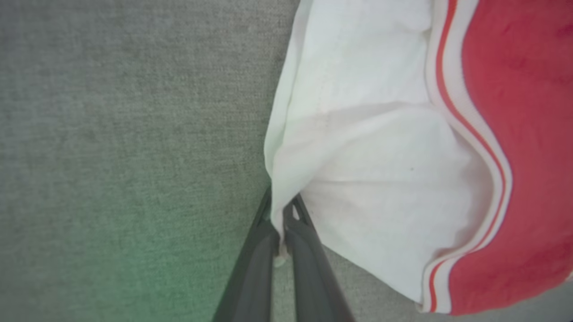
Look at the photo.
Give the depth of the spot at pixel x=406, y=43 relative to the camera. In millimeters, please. 93 millimeters
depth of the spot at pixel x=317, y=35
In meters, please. 0.086 meters
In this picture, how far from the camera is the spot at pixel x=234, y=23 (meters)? 0.083 meters
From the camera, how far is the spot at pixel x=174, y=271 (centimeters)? 9.0 centimeters
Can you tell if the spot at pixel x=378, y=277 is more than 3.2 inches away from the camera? yes
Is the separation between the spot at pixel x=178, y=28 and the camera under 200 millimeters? yes
